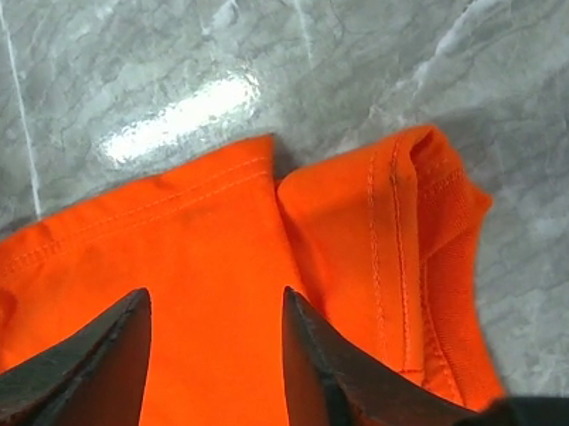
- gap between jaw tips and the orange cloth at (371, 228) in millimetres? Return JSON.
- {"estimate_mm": 58}
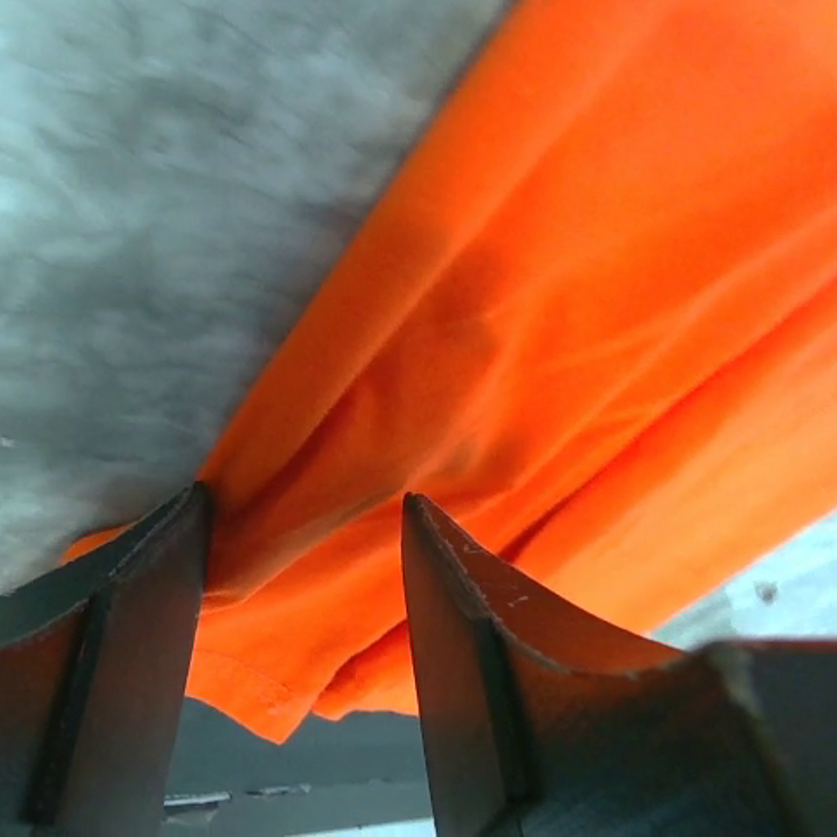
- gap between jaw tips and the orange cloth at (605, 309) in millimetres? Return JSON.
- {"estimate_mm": 76}
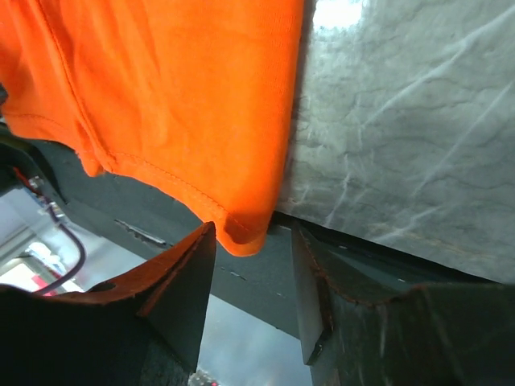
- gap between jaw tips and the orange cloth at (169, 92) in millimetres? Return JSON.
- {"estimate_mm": 71}
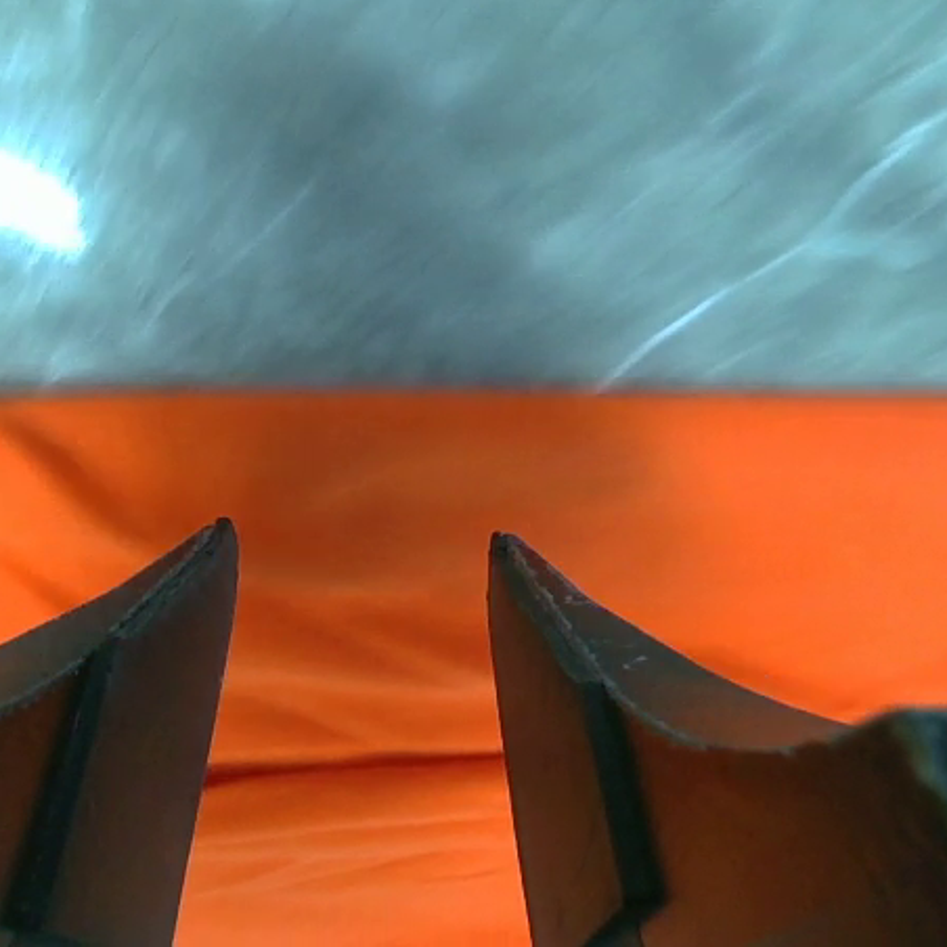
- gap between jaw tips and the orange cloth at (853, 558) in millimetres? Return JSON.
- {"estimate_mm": 138}
